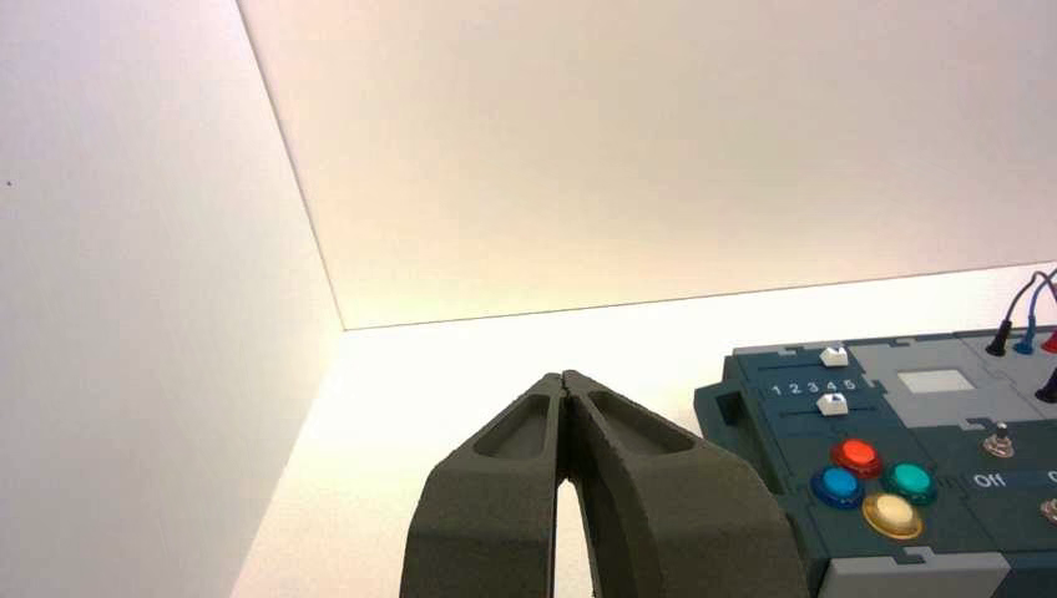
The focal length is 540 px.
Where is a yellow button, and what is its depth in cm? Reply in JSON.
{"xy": [890, 513], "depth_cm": 34.1}
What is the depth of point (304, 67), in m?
0.57
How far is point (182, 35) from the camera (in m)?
0.45
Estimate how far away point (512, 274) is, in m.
0.70
